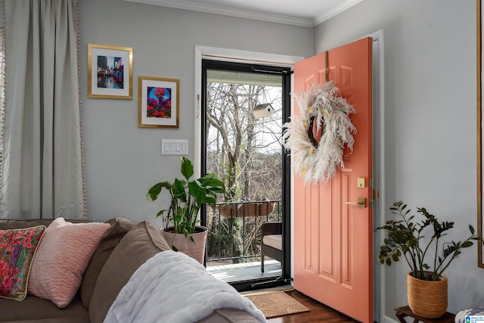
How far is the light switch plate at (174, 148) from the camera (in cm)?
324.4
